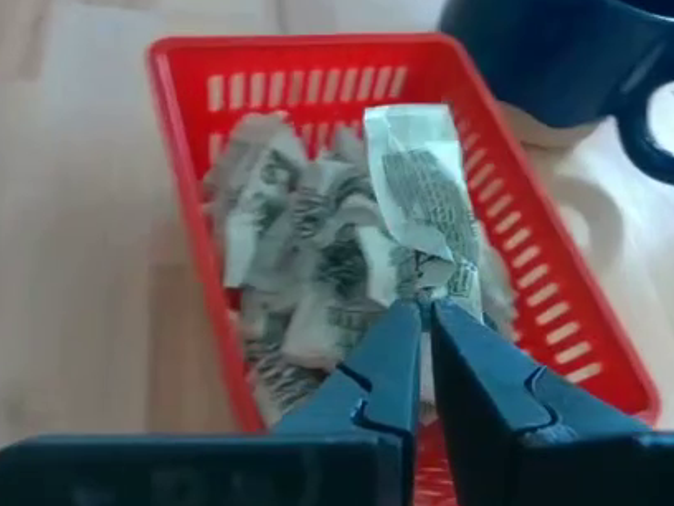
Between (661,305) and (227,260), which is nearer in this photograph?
(227,260)

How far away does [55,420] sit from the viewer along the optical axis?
162 millimetres

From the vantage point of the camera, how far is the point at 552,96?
0.763 ft

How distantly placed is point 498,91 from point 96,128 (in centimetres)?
17.1

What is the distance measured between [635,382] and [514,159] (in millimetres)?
80

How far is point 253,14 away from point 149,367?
177 millimetres

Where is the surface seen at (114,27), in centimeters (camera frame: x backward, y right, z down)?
(-23.8, -9.6, -9.8)

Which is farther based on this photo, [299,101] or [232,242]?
[299,101]

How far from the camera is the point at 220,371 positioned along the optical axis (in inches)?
7.04

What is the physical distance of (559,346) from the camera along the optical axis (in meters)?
0.17

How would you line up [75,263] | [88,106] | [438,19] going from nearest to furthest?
[75,263] → [88,106] → [438,19]

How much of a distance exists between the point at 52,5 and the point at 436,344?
0.761 feet

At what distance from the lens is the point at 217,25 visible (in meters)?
0.25

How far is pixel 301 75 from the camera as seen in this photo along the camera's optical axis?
0.618 feet

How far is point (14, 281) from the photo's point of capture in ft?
0.58

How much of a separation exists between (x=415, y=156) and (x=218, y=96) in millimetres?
92

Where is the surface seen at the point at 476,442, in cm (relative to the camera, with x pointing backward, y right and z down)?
(-7.6, 2.0, 2.7)

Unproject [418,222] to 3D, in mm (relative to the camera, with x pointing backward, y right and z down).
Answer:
(-117, 18, -7)

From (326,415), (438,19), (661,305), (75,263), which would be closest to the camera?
(326,415)

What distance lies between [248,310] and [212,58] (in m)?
0.08

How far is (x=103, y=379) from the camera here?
0.17 metres

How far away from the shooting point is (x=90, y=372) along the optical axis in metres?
0.17

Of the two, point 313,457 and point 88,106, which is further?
point 88,106
